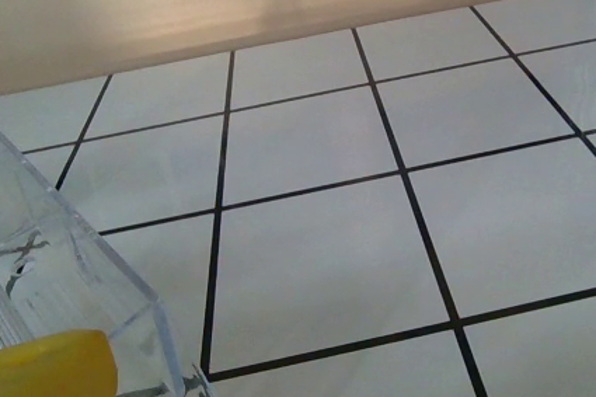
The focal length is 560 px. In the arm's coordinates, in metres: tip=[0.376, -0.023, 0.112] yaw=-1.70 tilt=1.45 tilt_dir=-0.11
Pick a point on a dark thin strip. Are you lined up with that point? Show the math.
Dark thin strip: pixel (101, 93)
Spot straight below the gripper: below the image
Offset right in the image: about -0.223 m
Offset up in the image: about 0.317 m
Image right, in the arm's axes = (cos(yaw), sin(yaw)) = (cos(-1.70), sin(-1.70)) = (-0.129, -0.992)
Image up, in the arm's axes = (-sin(yaw), cos(yaw)) = (0.992, -0.129)
Move = offset right * image right + offset up * image up = -0.223 * (-0.129, -0.992) + 0.317 * (0.992, -0.129) = (0.343, 0.180) m
Target = tip + move = (0.376, -0.023) + (0.343, 0.180) = (0.719, 0.157) m
Distance to move = sqrt(0.343^2 + 0.180^2) = 0.387 m
Lined up (within 0.02 m)? 0.387 >= 0.02, so no
